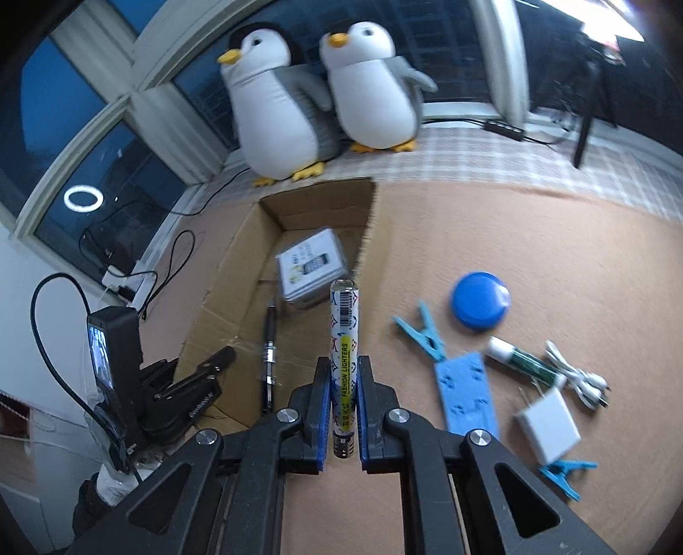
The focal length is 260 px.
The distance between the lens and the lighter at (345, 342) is 9.4 centimeters.
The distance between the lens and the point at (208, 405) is 18.9 centimeters.
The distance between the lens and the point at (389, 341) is 22.2 centimeters.
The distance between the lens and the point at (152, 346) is 37.4 centimeters.
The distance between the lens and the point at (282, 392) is 23.2 centimeters.
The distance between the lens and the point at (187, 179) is 59.2 centimeters.
